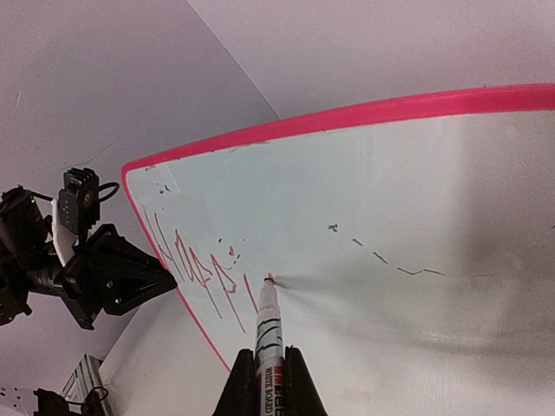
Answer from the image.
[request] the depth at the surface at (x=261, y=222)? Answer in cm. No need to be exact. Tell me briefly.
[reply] Around 13 cm.
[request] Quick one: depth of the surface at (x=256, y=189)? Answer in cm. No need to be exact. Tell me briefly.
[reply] 12 cm.
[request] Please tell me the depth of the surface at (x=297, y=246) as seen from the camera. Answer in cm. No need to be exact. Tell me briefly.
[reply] Close to 12 cm.
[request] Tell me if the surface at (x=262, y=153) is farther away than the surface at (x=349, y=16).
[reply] No.
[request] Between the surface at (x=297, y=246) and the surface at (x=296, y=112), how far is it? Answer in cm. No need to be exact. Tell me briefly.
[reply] 59 cm or so.
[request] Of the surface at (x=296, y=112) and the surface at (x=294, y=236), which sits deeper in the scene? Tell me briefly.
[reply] The surface at (x=296, y=112) is farther.
